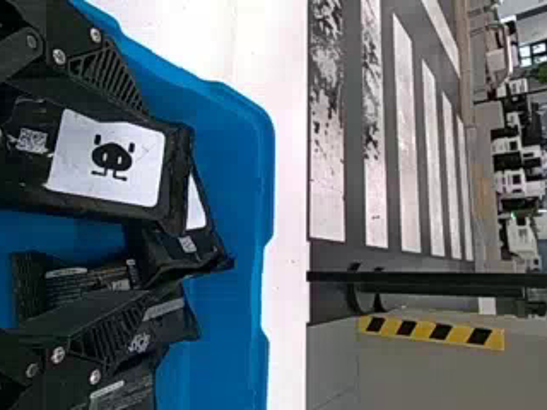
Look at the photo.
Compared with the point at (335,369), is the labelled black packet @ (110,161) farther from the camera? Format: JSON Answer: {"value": false}
